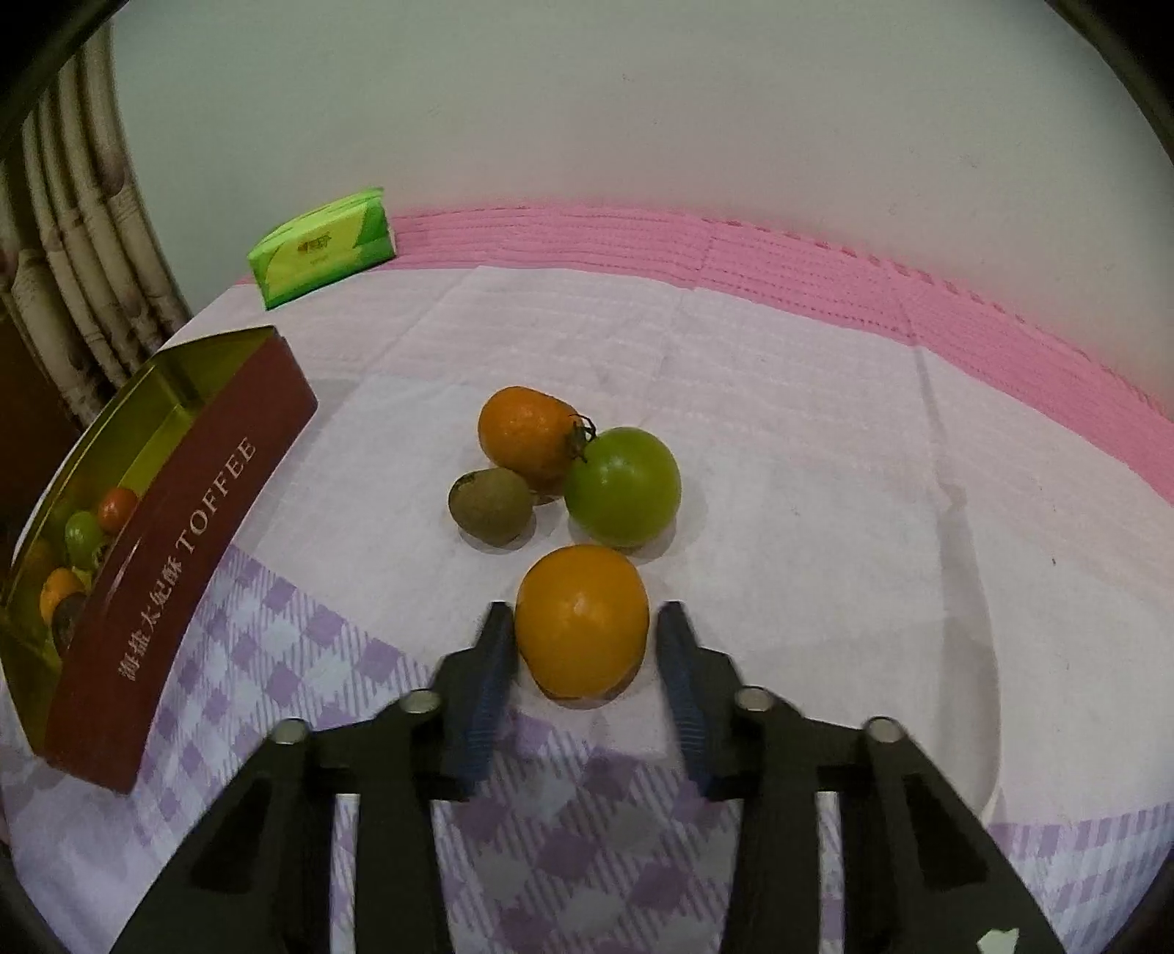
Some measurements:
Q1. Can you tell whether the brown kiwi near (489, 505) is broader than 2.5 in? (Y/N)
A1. N

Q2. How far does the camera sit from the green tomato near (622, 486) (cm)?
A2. 12.3 cm

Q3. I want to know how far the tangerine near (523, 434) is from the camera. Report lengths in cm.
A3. 13.8 cm

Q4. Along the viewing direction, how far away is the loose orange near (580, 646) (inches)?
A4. 3.9 in

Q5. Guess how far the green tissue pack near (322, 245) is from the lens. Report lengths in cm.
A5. 29.0 cm

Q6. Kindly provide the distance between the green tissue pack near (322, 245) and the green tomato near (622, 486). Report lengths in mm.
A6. 354 mm

